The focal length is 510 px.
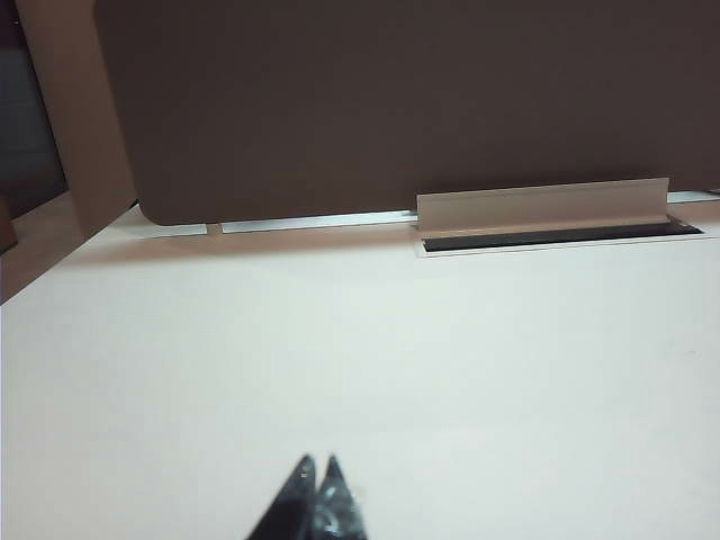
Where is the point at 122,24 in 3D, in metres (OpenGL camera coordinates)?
(-0.325, 0.325, -0.674)

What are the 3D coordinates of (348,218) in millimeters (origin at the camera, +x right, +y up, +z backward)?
(-34, 85, -820)

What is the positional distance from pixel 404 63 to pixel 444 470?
0.575 meters

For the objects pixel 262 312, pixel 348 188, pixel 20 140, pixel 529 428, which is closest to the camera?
pixel 529 428

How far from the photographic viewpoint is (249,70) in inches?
27.92

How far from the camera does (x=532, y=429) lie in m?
0.362

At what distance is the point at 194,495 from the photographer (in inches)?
12.74

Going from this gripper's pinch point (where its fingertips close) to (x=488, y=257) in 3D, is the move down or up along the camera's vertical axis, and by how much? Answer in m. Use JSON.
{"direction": "up", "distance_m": 0.057}

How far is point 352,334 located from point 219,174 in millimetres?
403

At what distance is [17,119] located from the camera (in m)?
3.330

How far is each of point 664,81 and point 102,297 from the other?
2.737 ft

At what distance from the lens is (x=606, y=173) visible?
0.825m

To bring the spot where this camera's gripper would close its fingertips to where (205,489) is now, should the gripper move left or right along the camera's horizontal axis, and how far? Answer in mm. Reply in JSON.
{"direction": "left", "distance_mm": 95}

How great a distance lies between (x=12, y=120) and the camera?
3299mm

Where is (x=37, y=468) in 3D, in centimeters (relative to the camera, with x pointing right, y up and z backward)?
(-22.9, -13.6, -35.3)

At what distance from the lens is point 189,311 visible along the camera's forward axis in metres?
0.563

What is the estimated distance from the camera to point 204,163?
0.763 meters

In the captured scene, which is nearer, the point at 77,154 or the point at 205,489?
the point at 205,489

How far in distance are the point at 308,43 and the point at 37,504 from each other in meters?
0.608

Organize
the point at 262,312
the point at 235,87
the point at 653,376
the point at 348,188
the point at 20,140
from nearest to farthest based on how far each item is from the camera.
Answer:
the point at 653,376
the point at 262,312
the point at 235,87
the point at 348,188
the point at 20,140

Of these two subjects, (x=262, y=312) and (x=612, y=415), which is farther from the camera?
(x=262, y=312)

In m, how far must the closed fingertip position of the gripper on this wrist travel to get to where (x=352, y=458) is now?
0.265

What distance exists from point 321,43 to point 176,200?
319mm

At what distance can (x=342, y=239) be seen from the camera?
759 mm

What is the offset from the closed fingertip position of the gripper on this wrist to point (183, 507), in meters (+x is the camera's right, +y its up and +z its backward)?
(-0.104, -0.107, -0.219)

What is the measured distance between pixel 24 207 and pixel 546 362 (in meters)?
3.907

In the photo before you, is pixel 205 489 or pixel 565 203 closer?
pixel 205 489
